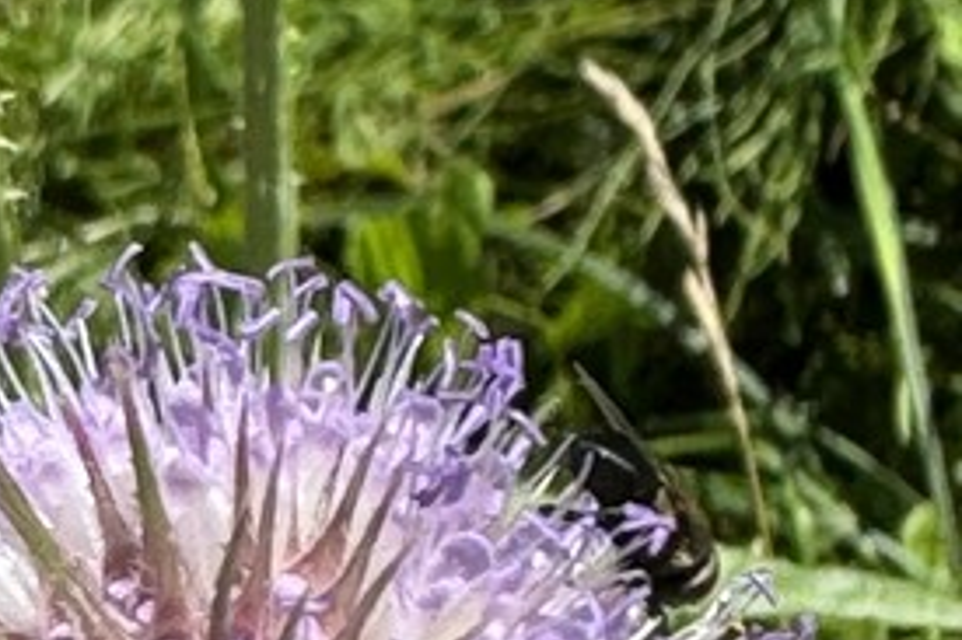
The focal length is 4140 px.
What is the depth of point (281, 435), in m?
0.16
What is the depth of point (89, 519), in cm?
15.8
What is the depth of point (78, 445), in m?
0.16
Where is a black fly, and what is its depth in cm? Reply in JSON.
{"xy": [641, 508], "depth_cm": 16.4}
